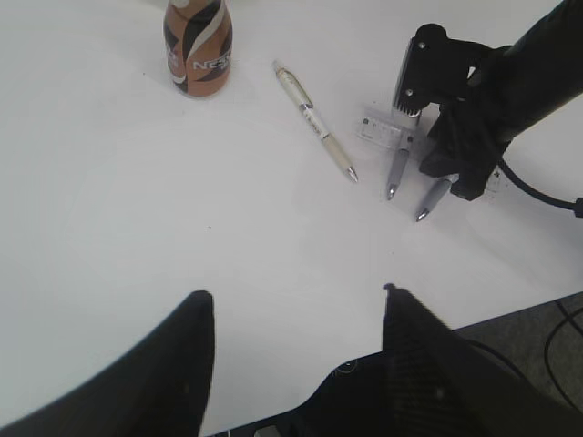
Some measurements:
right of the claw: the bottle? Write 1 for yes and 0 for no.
0

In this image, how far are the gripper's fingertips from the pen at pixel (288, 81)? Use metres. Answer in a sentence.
Distance from the claw tips to the pen at pixel (288, 81) is estimated at 0.370m.

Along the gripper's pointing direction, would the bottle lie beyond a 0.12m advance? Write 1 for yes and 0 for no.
1

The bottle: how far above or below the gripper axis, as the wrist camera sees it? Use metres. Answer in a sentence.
The up/down offset of the bottle from the tool axis, in the tool frame, is 0.076m up.

